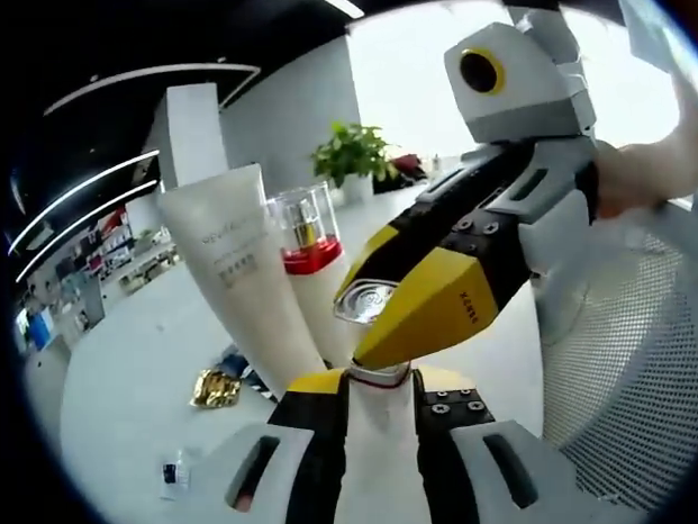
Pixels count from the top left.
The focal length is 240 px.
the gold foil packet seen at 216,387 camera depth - 20.8cm
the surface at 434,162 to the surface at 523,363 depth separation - 129.6cm
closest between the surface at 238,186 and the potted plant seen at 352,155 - The surface at 238,186
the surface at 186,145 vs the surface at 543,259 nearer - The surface at 543,259
